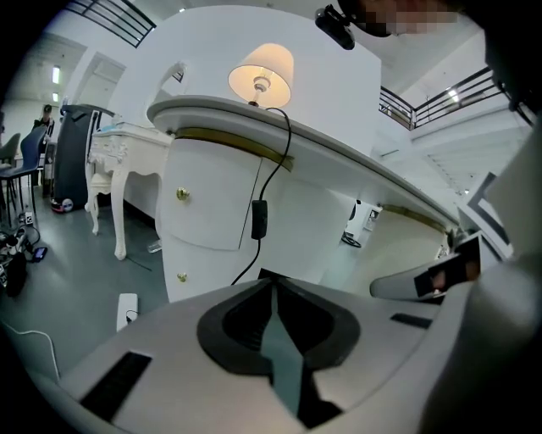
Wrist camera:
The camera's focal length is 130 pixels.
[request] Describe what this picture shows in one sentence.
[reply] A wide-angle view from a gripper shows a white desk with gold knobs and a lamp on top, in a bright room with a grey floor and railings overhead.
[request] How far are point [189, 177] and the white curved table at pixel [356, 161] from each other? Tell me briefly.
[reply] 32.9 cm or so.
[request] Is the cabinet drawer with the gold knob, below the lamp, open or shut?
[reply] Shut
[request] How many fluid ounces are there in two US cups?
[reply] There are 16 US fluid ounces in two US cups.
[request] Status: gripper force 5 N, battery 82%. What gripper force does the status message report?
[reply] 5 N
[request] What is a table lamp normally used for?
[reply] It is used to light up a desk or the area around it.
